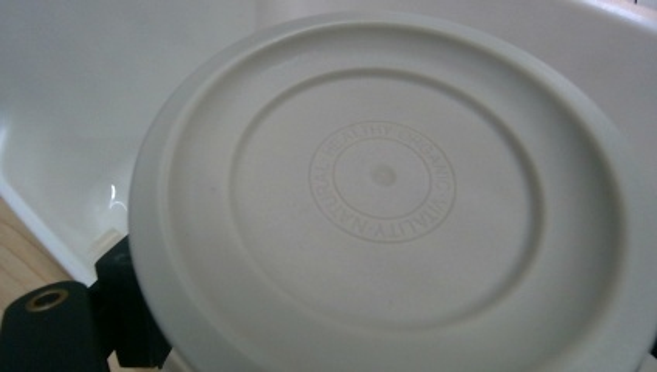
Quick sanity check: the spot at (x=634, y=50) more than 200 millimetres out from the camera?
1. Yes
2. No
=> 2
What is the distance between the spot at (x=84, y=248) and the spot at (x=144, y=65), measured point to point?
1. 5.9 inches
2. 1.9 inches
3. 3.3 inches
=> 3
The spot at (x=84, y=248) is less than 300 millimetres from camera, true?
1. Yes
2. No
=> 1
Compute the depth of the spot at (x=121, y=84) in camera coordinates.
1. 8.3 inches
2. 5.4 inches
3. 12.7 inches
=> 2
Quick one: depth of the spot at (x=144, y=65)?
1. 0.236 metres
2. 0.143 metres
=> 2
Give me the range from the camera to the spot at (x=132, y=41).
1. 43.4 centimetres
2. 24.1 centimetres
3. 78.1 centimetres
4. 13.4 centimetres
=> 4
